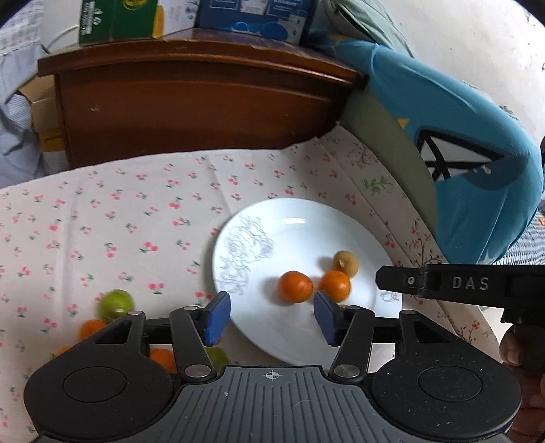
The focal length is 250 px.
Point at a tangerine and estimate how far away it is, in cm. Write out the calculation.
Location: (296, 288)
Edges: (277, 286), (313, 286)
Apparent size = 313 − 277 = 36 px
Physical size ≈ 3.2 cm
Depth = focal length × physical size ÷ apparent size = 250 × 3.2 ÷ 36 = 22.2 cm
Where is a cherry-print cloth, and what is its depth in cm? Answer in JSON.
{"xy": [135, 225], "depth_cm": 24.6}
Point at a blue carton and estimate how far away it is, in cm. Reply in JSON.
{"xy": [284, 20], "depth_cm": 38.3}
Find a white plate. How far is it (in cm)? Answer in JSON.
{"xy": [279, 235], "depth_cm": 28.4}
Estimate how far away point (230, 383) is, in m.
0.056
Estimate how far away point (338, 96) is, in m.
0.357
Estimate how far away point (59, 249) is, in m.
0.198
